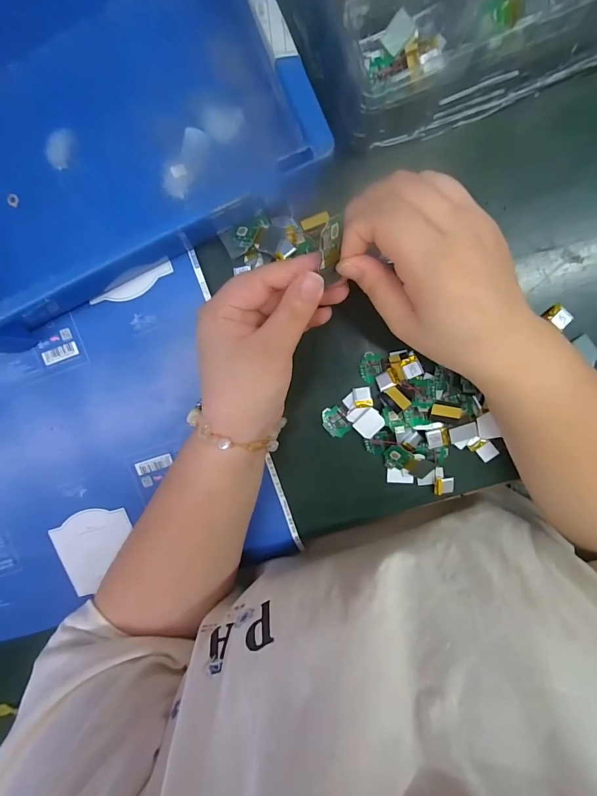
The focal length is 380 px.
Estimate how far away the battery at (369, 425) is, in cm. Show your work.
Edges: (359, 408), (380, 430)
Actual size ≈ 2.4 cm
Apparent size = √((380 − 359)² + (430 − 408)²) = 30 px
Distance from the camera = focal length × actual size / apparent size = 380 × 2.4 / 30 = 30.4 cm
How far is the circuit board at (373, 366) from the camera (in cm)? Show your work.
Edges: (369, 351), (369, 385)
Actual size ≈ 2.8 cm
Apparent size = 385 − 351 = 34 px
Distance from the camera = focal length × actual size / apparent size = 380 × 2.8 / 34 = 31.3 cm
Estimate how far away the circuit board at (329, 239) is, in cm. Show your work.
Edges: (333, 216), (329, 268)
Actual size ≈ 2.9 cm
Apparent size = √((333 − 329)² + (268 − 216)²) = 52 px
Distance from the camera = focal length × actual size / apparent size = 380 × 2.9 / 52 = 21.2 cm
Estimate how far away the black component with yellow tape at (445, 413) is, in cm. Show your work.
Edges: (430, 409), (463, 416)
Actual size ≈ 2.6 cm
Apparent size = √((463 − 430)² + (416 − 409)²) = 34 px
Distance from the camera = focal length × actual size / apparent size = 380 × 2.6 / 34 = 29.1 cm
